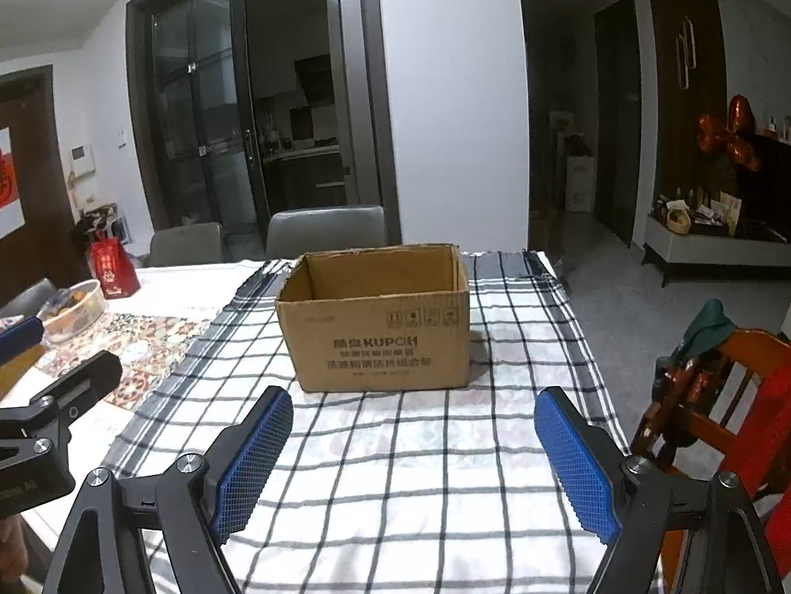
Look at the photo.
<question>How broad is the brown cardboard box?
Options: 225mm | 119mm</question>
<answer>225mm</answer>
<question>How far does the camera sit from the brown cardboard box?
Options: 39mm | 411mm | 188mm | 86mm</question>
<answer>411mm</answer>
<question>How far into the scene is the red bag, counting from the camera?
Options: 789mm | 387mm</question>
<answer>789mm</answer>
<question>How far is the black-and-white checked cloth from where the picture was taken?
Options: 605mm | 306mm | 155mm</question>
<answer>306mm</answer>
